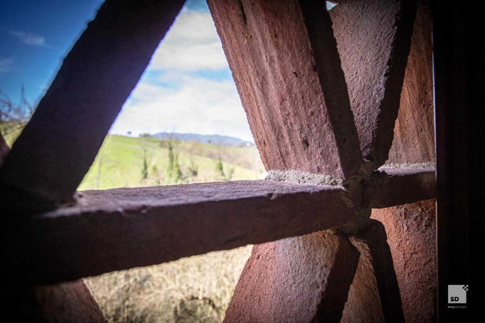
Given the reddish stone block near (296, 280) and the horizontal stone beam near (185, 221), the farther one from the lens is the reddish stone block.
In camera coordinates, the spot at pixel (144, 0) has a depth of 23.6 centimetres.
